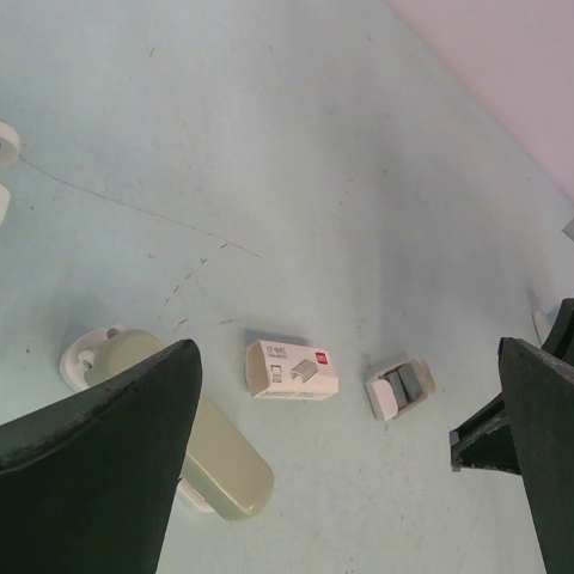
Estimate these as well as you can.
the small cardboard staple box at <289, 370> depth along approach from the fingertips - 0.07 metres
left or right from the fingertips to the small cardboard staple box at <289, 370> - Left
